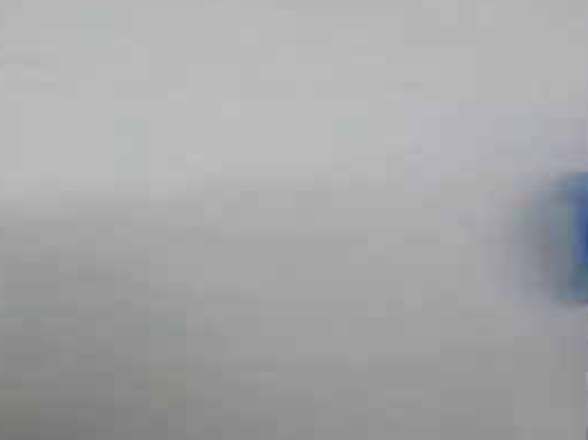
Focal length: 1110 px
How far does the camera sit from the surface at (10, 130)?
267 mm

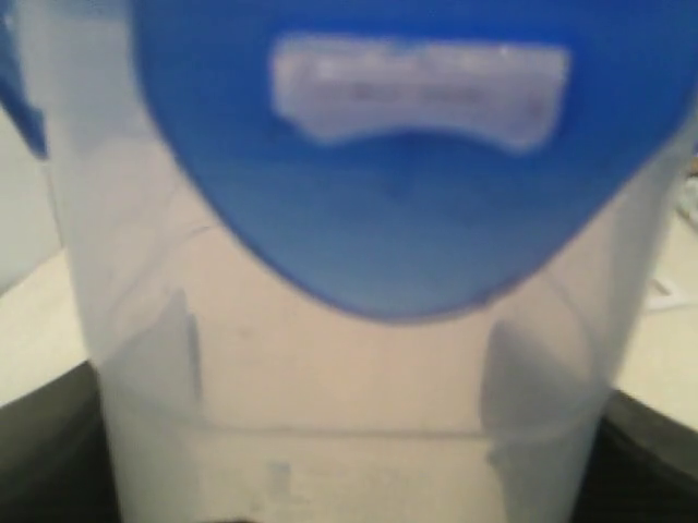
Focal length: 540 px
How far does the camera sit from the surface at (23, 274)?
565 mm

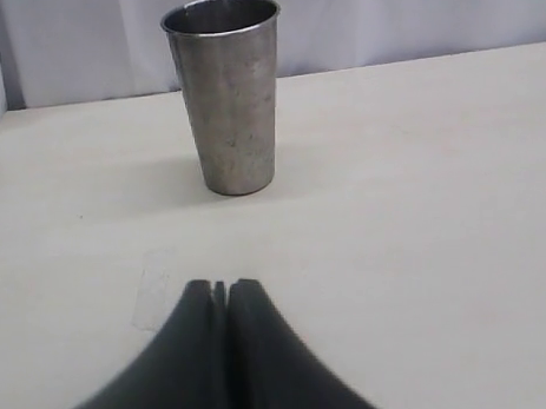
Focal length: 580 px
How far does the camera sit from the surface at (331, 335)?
349 mm

